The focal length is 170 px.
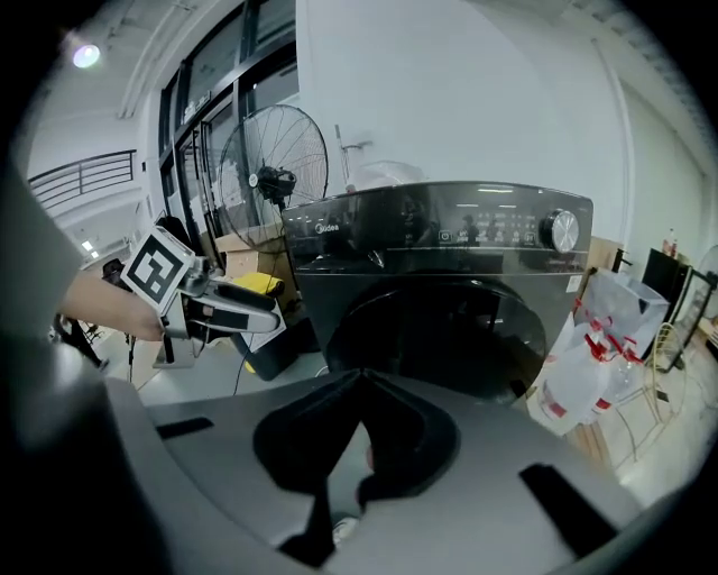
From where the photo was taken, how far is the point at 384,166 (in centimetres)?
36.0

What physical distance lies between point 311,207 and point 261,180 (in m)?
0.744

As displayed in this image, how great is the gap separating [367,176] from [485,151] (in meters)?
0.838

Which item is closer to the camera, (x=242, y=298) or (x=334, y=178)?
(x=242, y=298)

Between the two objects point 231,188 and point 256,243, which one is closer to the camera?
point 256,243

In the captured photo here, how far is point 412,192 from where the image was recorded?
8.55 inches

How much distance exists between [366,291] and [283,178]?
2.815 ft

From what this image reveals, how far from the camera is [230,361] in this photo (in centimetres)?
103.6

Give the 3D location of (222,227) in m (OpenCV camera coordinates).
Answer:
(-1.801, -0.774, 1.763)

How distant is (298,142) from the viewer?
0.862 metres

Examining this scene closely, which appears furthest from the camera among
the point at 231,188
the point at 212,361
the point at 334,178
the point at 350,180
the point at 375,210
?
the point at 231,188

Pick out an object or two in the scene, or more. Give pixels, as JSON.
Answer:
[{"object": "silver knob", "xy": [561, 230]}]

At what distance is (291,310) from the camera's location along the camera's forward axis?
5.087 ft

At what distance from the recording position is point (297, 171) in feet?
3.156

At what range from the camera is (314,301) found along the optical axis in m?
0.376

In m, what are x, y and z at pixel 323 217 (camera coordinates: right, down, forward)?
(-0.066, -0.121, 0.278)

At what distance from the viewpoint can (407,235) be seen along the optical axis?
24.4 centimetres

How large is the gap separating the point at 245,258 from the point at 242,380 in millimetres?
909
